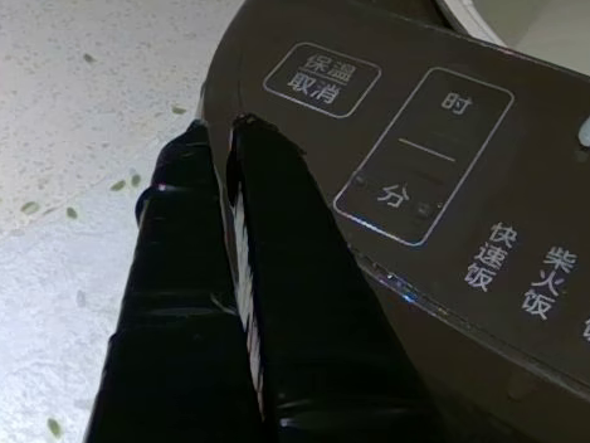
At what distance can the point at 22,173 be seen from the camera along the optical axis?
0.41m

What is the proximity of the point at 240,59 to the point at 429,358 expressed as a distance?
8.4 cm

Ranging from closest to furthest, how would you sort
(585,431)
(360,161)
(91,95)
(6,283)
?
(585,431) < (360,161) < (6,283) < (91,95)

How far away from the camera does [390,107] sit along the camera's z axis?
17.9 centimetres

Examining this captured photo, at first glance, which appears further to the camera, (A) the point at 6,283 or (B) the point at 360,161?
(A) the point at 6,283

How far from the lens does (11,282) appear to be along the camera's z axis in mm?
360

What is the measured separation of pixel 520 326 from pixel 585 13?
0.947 feet

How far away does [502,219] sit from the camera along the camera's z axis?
15.9 centimetres

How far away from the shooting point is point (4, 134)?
1.413 ft

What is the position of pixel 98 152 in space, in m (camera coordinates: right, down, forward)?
(-0.107, -0.037, 0.427)

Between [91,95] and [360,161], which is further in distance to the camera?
[91,95]

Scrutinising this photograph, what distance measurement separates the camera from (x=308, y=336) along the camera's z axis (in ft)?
0.29

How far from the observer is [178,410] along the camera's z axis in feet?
0.27

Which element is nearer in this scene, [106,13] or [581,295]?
[581,295]

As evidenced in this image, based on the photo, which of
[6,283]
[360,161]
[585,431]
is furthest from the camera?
[6,283]

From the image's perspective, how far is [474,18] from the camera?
25.4cm

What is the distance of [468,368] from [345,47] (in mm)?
83

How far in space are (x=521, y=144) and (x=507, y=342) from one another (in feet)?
0.15

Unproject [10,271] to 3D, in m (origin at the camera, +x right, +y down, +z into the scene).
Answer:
(-0.133, 0.024, 0.363)

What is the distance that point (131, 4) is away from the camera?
524mm

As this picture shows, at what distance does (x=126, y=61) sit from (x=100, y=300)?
18.2 cm

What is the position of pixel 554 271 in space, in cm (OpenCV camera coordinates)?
(4.4, 0.9, 15.1)

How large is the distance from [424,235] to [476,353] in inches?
0.96
